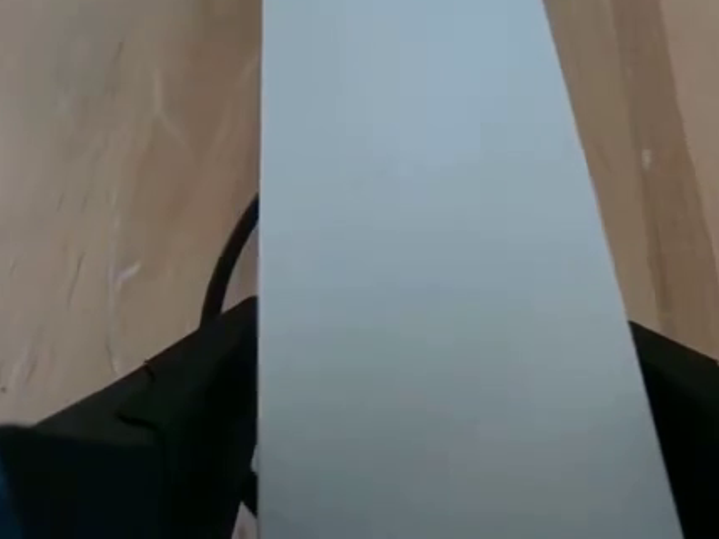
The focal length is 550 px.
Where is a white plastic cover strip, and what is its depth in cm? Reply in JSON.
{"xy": [457, 423], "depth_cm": 6.8}
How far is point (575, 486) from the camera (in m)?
0.065
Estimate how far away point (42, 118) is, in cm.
14.0
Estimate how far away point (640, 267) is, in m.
0.124
